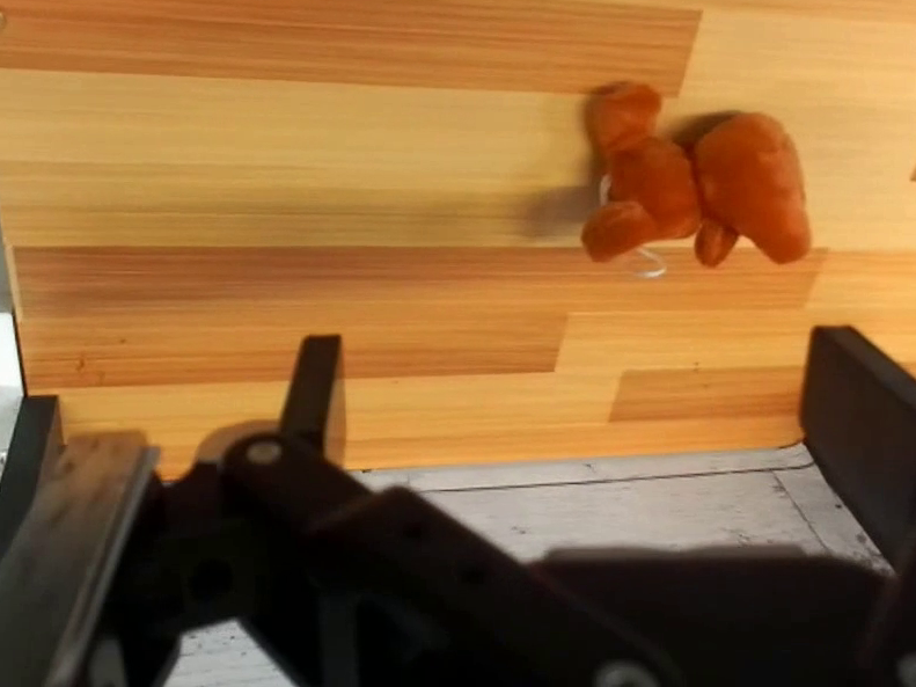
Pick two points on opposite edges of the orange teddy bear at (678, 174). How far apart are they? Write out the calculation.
Physical span ≈ 6.0 cm
Endpoints: (607, 173), (802, 178)
Span in pixels = √((802 − 607)² + (178 − 173)²) = 195 px
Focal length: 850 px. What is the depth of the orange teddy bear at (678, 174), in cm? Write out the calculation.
Depth = focal length × physical span / span in pixels = 850 × 6.0 / 195 = 26.2 cm
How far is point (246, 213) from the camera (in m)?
0.282
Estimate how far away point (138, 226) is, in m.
0.278
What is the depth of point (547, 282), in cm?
31.8
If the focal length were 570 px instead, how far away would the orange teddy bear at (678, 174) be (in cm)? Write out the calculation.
Depth = focal length × physical span / span in pixels = 570 × 6.0 / 195 = 17.5 cm
